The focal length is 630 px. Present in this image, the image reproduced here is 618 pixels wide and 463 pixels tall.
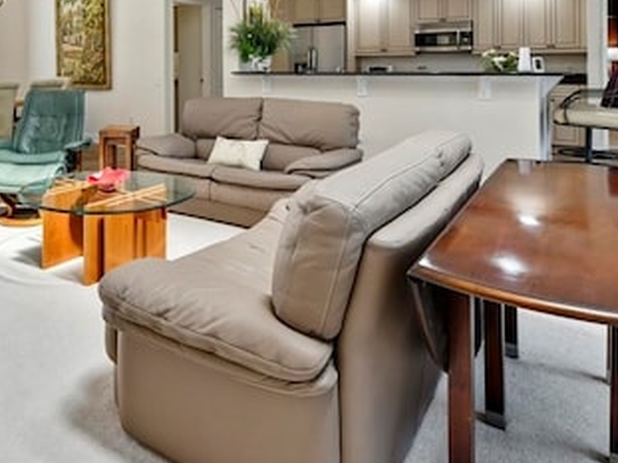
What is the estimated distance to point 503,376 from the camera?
7.61 ft

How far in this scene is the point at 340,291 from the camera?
1521 mm

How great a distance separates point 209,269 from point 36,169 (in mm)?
3005

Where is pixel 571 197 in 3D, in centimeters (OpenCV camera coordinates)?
(80, -12, 219)

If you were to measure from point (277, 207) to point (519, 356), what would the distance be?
3.72 feet

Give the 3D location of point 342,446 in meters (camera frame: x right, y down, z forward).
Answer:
(0.07, 0.51, 1.61)

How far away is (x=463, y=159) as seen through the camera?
254 cm

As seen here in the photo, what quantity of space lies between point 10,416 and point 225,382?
33.5 inches

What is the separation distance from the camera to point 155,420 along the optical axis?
183 centimetres

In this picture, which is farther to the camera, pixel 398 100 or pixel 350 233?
pixel 398 100

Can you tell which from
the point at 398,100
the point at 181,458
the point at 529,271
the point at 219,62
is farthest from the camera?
the point at 219,62

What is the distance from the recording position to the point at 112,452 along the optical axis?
1.86m

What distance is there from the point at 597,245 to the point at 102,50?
754cm

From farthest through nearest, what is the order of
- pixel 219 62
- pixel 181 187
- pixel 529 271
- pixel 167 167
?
pixel 219 62
pixel 167 167
pixel 181 187
pixel 529 271

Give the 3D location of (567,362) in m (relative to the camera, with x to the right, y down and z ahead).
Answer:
(0.95, 0.49, 2.73)

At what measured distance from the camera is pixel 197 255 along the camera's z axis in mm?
2141

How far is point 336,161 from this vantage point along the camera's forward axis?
444cm

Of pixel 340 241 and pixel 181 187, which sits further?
pixel 181 187

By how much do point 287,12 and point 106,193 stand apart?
6.68 meters

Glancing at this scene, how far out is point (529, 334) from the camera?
117 inches

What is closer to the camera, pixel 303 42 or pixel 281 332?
pixel 281 332

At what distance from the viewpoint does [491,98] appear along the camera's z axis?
5.66 metres

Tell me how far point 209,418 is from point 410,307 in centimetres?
61
